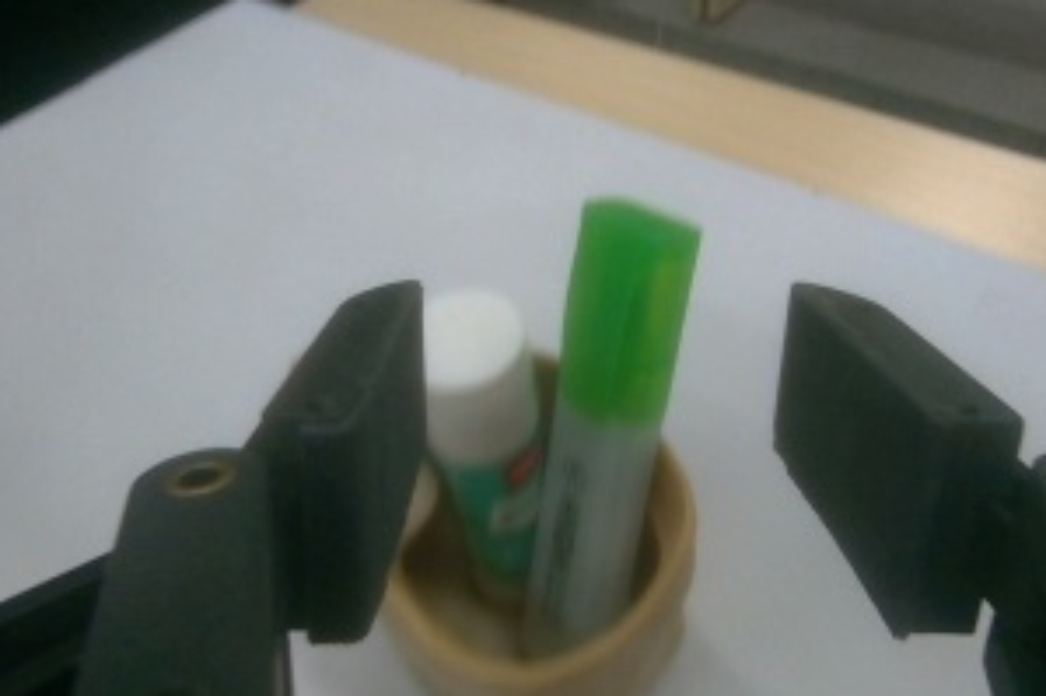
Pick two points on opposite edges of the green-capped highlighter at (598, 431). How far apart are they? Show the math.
Real span: about 2.0 cm
Edges: (555, 423), (655, 443)
Span in the image = sqrt((655 - 555)^2 + (443 - 423)^2) = 102 px
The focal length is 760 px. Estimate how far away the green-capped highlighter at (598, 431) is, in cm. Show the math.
Depth = focal length * real span / span in the image = 760 * 2.0 / 102 = 14.9 cm
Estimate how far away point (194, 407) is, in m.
0.276
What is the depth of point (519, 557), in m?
0.170
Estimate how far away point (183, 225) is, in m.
0.350
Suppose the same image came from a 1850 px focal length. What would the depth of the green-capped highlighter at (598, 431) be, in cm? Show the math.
Depth = focal length * real span / span in the image = 1850 * 2.0 / 102 = 36.3 cm
